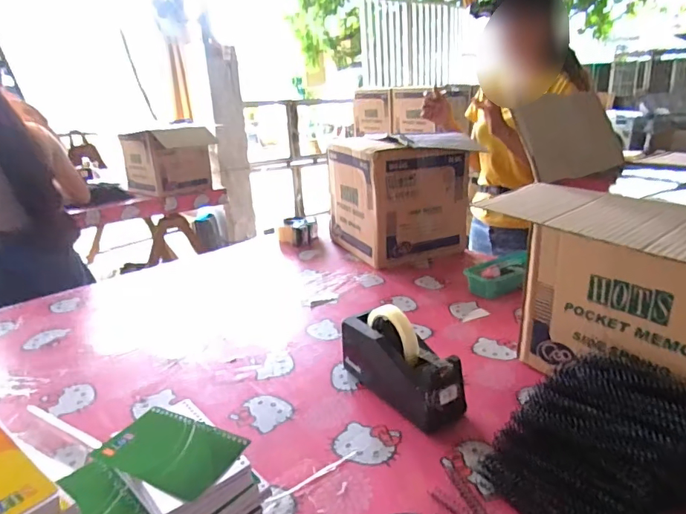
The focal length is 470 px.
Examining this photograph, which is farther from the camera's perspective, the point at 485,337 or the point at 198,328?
the point at 198,328

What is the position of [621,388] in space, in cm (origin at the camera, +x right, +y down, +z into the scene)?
(32.4, 15.2, 53.3)

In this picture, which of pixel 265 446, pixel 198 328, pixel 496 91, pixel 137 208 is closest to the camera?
pixel 265 446

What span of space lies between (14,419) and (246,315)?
42.7 centimetres

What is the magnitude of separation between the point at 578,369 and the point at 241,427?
44.8 centimetres

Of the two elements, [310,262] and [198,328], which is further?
[310,262]

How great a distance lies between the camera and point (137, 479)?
42.2 centimetres

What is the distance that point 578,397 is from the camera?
0.53 m

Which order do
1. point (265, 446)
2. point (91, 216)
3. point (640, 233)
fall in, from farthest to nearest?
point (91, 216) > point (265, 446) > point (640, 233)

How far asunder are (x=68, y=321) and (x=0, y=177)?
0.88 meters

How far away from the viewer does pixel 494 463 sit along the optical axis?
545mm

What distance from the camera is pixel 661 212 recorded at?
0.49 metres

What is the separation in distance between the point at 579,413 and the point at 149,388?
0.61 metres

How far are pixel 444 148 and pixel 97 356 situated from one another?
0.86m

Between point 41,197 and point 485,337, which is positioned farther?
point 41,197

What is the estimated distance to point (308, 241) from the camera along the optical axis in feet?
4.47

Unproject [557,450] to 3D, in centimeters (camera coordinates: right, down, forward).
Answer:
(24.1, 21.7, 51.7)

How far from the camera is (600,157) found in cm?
81.4

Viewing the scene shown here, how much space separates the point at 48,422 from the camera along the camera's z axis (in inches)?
25.08

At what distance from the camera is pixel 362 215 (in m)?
1.19

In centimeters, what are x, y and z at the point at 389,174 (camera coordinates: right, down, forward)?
(11.1, -19.7, 111.2)

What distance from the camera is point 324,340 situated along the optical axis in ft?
2.82

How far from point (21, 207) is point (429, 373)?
1.59m
